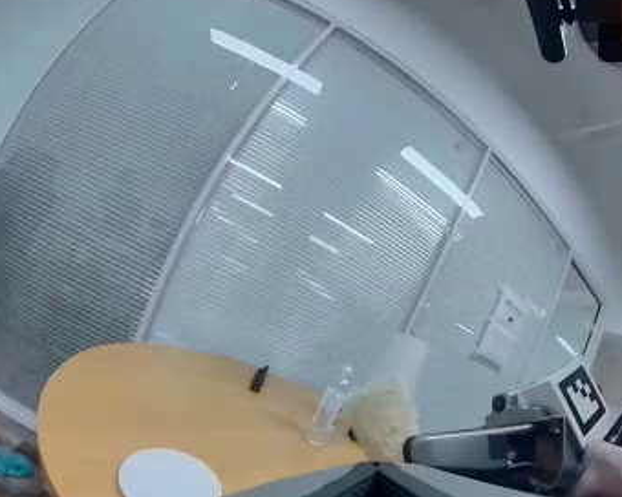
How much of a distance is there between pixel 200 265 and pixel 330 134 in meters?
0.786

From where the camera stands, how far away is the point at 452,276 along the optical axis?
131.2 centimetres

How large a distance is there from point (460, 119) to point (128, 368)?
1.743m

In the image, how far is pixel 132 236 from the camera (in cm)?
110.9

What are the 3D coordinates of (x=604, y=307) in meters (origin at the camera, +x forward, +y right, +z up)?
(1.610, 2.633, -0.365)

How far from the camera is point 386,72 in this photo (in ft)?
4.395

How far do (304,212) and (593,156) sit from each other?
2.093 metres

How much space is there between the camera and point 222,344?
1108 millimetres

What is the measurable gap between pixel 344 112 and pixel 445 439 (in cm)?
136.9

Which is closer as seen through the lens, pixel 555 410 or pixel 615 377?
pixel 555 410

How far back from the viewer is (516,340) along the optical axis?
137.8 cm

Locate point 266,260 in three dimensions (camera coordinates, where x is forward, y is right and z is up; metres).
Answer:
(1.170, -0.185, -0.046)

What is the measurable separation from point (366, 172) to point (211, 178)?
66.3cm

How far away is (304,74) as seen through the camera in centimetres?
126.8

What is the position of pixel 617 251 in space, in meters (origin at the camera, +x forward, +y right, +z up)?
(1.630, 2.737, 0.186)

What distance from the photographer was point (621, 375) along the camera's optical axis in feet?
5.383

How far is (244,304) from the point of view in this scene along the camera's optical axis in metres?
1.138

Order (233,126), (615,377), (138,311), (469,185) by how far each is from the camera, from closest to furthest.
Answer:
(138,311) → (233,126) → (469,185) → (615,377)

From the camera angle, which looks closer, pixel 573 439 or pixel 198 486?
pixel 573 439

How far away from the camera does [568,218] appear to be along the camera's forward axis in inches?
58.58

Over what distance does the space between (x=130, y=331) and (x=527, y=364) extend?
231.0 cm

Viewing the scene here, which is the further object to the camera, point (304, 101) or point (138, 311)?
point (304, 101)

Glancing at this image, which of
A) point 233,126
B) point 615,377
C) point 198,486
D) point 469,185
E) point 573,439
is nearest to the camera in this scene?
point 573,439
